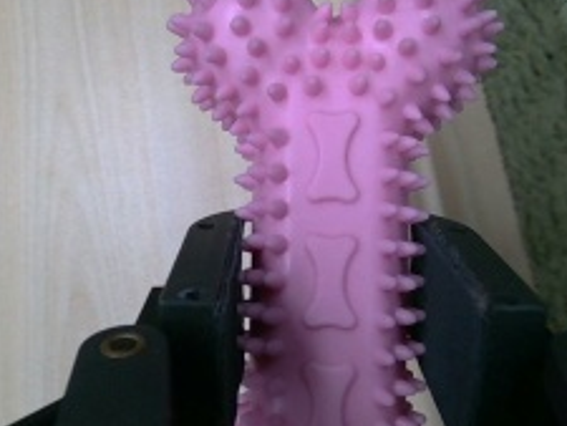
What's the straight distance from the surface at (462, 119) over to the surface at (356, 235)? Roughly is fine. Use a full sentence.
Taking depth into account, the surface at (462, 119) and the surface at (356, 235) are 0.16 m apart.
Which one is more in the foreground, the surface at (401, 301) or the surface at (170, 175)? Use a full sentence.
Checking the surface at (401, 301) against the surface at (170, 175), the one with less depth is the surface at (401, 301).
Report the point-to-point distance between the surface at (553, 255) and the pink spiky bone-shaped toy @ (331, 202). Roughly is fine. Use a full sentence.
The Euclidean distance from the surface at (553, 255) to the pink spiky bone-shaped toy @ (331, 202) measures 0.13 m.
